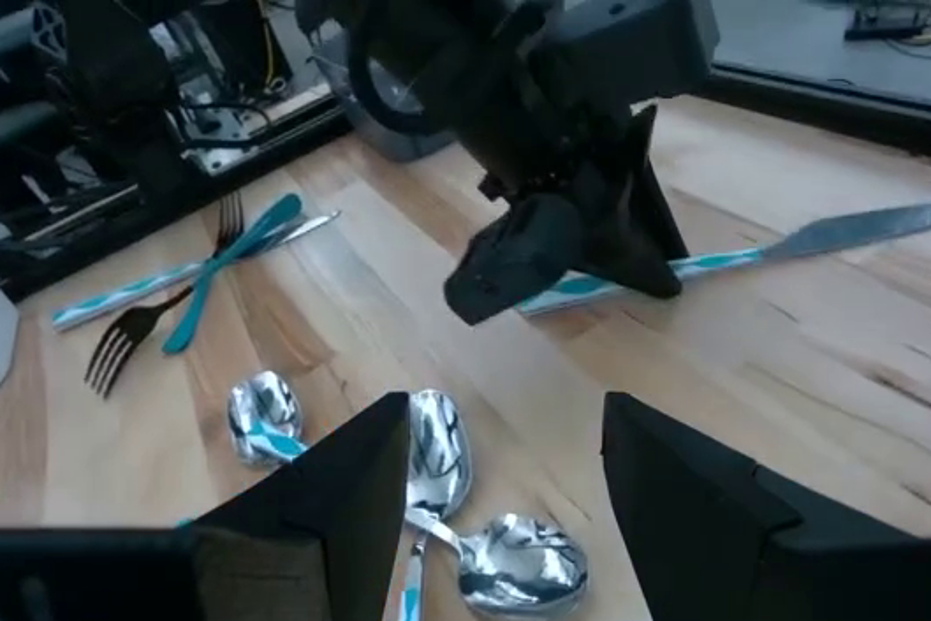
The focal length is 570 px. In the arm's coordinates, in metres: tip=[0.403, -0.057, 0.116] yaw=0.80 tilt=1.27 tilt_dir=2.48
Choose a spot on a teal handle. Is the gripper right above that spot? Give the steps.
Teal handle: pixel (284, 210)
Spot straight below the gripper: below the picture
Offset right in the picture ≈ -0.183 m
Offset up in the picture ≈ 0.328 m
Picture right, in the arm's axes = (cos(yaw), sin(yaw)) = (cos(0.80), sin(0.80)) = (0.697, 0.717)
Picture up, in the arm's axes = (-sin(yaw), cos(yaw)) = (-0.717, 0.697)
Move = offset right × picture right + offset up × picture up = -0.183 × (0.697, 0.717) + 0.328 × (-0.717, 0.697) = (-0.363, 0.097) m
New position = tip + move = (0.403, -0.057) + (-0.363, 0.097) = (0.040, 0.040) m
Length of the move = √((-0.363)² + 0.097²) = 0.376 m
Lined up (within 0.02 m)? 0.376 ≥ 0.02, so no
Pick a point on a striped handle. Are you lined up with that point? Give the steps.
Striped handle: pixel (414, 577)
Spot straight below the gripper: below the picture
Offset right in the picture ≈ -0.064 m
Offset up in the picture ≈ 0.030 m
Picture right, in the arm's axes = (cos(yaw), sin(yaw)) = (cos(0.80), sin(0.80)) = (0.697, 0.717)
Picture up, in the arm's axes = (-sin(yaw), cos(yaw)) = (-0.717, 0.697)
Move = offset right × picture right + offset up × picture up = -0.064 × (0.697, 0.717) + 0.030 × (-0.717, 0.697) = (-0.066, -0.025) m
New position = tip + move = (0.403, -0.057) + (-0.066, -0.025) = (0.337, -0.082) m
Length of the move = √((-0.066)² + (-0.025)²) = 0.071 m
Lined up (within 0.02 m)? 0.071 ≥ 0.02, so no
